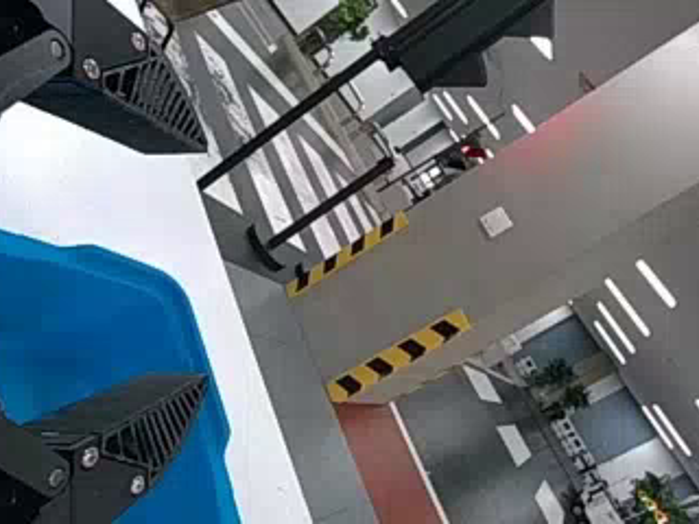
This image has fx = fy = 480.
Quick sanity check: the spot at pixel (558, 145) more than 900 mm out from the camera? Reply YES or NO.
YES
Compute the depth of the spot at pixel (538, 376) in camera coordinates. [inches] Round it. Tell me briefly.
The depth of the spot at pixel (538, 376) is 421 in.
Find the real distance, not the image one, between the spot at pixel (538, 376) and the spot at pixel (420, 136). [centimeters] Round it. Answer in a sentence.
The real-world distance between the spot at pixel (538, 376) and the spot at pixel (420, 136) is approximately 620 cm.
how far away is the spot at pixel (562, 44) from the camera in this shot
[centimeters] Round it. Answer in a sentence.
The spot at pixel (562, 44) lies at roughly 434 cm from the camera.
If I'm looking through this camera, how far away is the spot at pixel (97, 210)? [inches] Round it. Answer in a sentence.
From the lens, the spot at pixel (97, 210) is about 17 in away.
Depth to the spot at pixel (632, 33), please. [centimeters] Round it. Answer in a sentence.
The z-distance from the camera to the spot at pixel (632, 33) is 320 cm.
